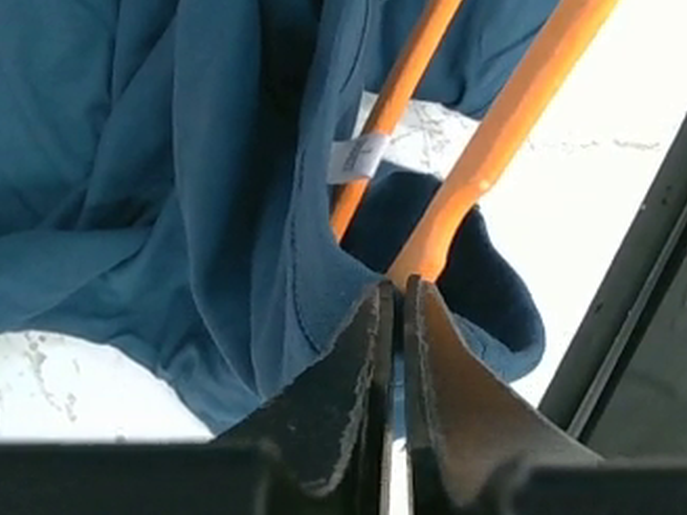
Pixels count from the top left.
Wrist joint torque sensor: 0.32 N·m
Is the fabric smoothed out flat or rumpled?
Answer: Rumpled
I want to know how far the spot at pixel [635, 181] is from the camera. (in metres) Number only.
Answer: 0.396
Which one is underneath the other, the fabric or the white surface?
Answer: Surface
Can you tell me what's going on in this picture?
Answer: A dark gripper is at the edge of a blue garment with an orange hanger-like object running into it, all over a pale, marbled surface.
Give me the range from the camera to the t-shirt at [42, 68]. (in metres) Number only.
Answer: 0.351
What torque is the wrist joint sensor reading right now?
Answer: The wrist joint torque sensor reads 0.32 N·m.
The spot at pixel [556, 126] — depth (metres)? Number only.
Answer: 0.385
